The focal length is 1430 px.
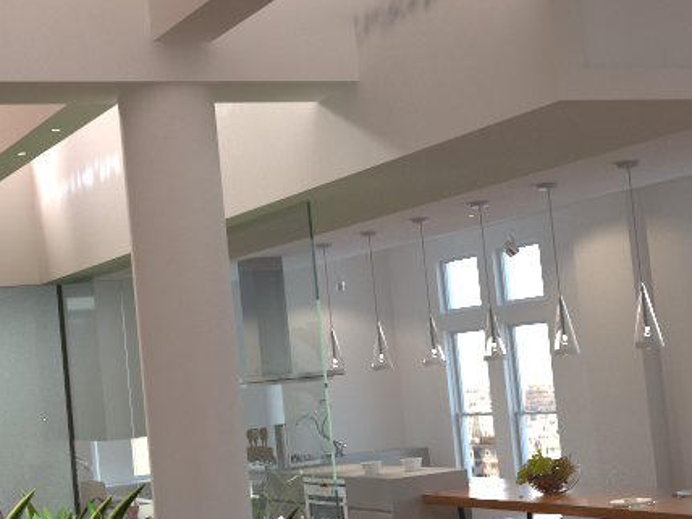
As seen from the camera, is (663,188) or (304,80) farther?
(663,188)

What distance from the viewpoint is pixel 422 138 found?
4684 mm

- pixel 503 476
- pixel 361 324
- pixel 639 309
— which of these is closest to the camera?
pixel 639 309

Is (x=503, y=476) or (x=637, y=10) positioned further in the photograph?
(x=503, y=476)

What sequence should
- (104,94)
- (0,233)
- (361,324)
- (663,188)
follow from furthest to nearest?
(361,324), (663,188), (0,233), (104,94)

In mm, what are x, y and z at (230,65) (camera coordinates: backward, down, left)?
(-4811, -653, 390)

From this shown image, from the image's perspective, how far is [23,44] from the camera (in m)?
4.48

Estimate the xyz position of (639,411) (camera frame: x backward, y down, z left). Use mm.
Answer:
(-11017, 1152, -2216)

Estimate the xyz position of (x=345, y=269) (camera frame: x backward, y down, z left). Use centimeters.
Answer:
(-1430, 10, 1)

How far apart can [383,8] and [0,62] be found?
1.30 metres

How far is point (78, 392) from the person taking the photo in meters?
8.68

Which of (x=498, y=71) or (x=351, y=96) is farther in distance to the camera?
(x=351, y=96)

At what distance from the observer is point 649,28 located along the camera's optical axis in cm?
437

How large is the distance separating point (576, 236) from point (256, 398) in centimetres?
577

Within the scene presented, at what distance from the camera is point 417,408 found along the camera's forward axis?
14173mm

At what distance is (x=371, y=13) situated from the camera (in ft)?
16.2

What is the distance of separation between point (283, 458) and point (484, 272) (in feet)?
23.3

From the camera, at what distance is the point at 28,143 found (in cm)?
631

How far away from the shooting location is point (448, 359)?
1369 cm

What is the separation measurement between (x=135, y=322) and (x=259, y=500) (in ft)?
5.60

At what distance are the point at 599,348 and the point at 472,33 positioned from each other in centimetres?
733

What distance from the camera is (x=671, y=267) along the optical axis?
10.8 m

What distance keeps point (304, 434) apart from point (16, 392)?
3389 millimetres
